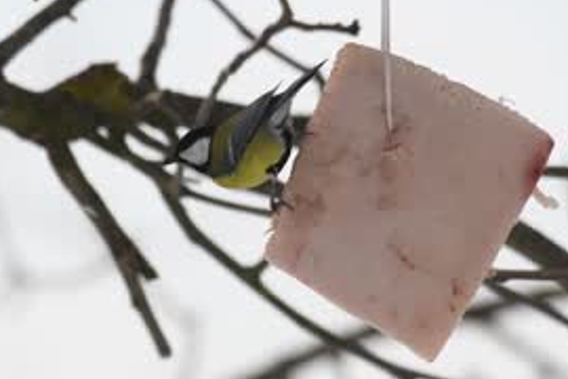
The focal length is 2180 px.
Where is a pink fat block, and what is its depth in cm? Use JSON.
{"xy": [404, 196], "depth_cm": 170.5}
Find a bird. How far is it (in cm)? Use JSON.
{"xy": [247, 144], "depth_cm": 153.0}
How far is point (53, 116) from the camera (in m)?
1.891
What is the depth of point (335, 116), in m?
1.687
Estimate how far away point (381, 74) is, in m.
1.688
